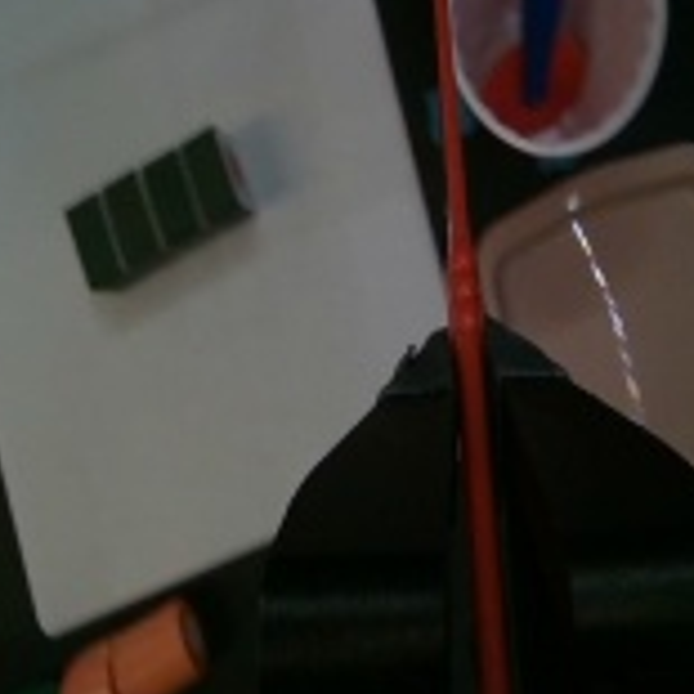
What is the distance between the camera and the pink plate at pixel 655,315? 39.9 cm.
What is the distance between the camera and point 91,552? 44.3 cm.
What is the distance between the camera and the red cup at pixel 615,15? 33.2 cm.
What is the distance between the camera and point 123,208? 39.5 cm.
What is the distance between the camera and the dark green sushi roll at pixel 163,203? 39.2 cm.
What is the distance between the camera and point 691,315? 39.7 cm.
